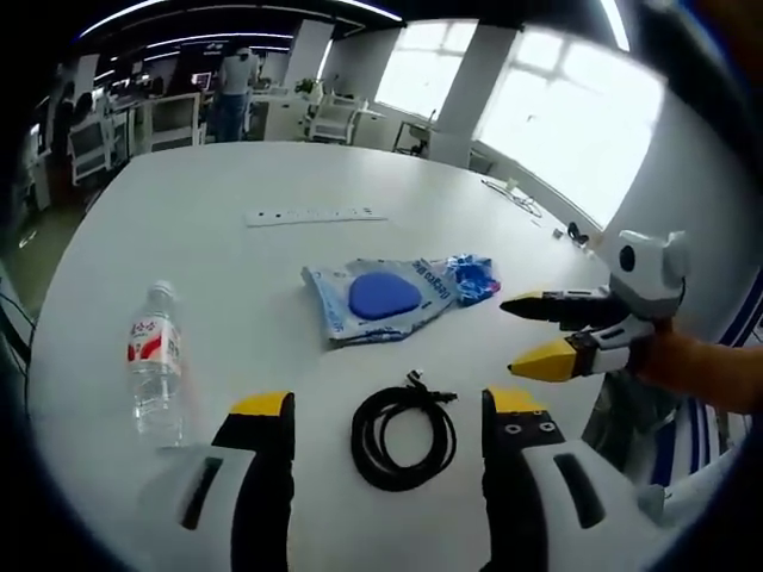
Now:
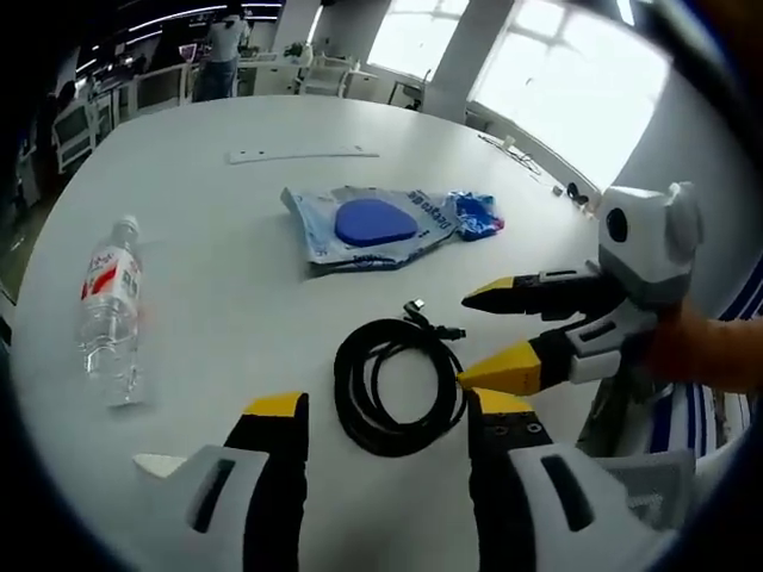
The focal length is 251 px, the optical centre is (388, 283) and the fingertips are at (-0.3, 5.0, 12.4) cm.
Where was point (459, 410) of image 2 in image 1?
[449, 457]
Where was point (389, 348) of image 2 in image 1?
[395, 408]
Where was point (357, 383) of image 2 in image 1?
[369, 436]
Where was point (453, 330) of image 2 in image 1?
[447, 394]
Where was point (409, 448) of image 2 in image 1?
[408, 486]
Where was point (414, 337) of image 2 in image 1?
[415, 399]
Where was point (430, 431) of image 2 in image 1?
[426, 473]
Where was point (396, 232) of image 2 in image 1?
[402, 305]
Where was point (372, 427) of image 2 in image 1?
[380, 469]
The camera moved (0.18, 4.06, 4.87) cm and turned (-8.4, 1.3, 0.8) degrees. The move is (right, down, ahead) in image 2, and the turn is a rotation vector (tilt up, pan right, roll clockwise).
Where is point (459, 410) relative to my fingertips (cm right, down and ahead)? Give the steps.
Match in image 1: (449, 457)
Lens distortion: too large to triangulate
Depth ≈ 17.6 cm
Right of the camera ≈ 5.7 cm
Down from the camera ≈ 10.1 cm
Offset = (right, down, depth) - fingertips = (5.7, 10.1, 17.6) - (-0.3, 5.0, 12.4) = (6.0, 5.1, 5.2) cm
Would the fingertips close on that exact spot? no
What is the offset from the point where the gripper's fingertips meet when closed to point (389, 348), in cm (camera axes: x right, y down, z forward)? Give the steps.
Match in image 1: (395, 408)
Lens distortion: too large to triangulate
Depth ≈ 19.8 cm
Right of the camera ≈ 0.1 cm
Down from the camera ≈ 5.3 cm
Offset = (right, down, depth) - fingertips = (0.1, 5.3, 19.8) - (-0.3, 5.0, 12.4) = (0.4, 0.3, 7.4) cm
Would the fingertips close on that exact spot? no
